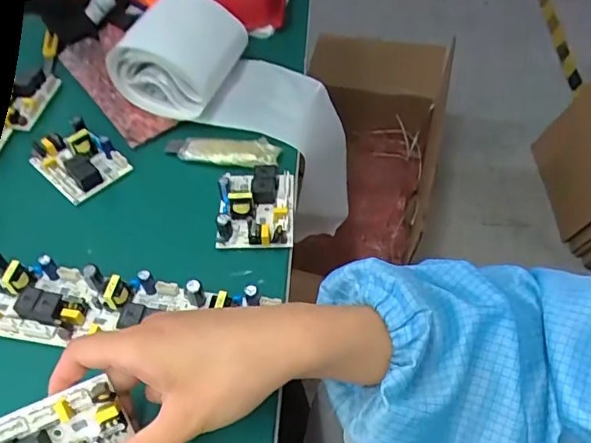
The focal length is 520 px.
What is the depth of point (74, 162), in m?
0.46
